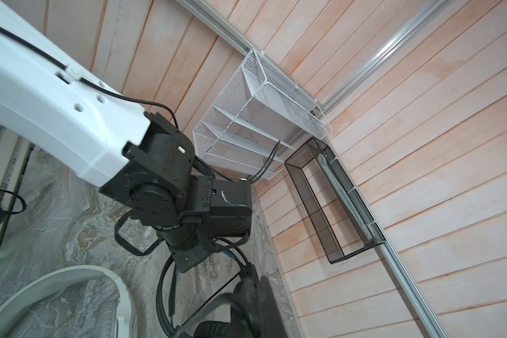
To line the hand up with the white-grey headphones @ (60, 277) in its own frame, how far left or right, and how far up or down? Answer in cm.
Shift 32.4 cm to the left and 21.2 cm down.
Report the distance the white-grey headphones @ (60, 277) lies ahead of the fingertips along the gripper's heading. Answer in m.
About 0.169 m.
